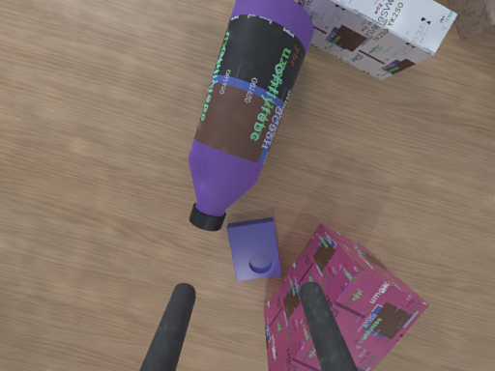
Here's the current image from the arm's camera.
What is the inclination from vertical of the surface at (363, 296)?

Approximately 90°.

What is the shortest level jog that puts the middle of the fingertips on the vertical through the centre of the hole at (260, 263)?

Approximately 4.5 centimeters.

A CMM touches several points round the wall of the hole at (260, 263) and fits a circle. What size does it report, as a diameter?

Approximately 2.4 centimeters.

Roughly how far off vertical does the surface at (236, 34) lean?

Approximately 52°.

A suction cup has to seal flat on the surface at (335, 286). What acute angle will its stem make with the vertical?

Approximately 90°.

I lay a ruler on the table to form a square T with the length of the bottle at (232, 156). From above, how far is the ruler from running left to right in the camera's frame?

Approximately 17°.

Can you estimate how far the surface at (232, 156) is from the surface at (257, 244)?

Approximately 10.6 centimeters.

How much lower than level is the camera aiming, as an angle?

Approximately 78°.

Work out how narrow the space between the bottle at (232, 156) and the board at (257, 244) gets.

Approximately 1.5 centimeters.

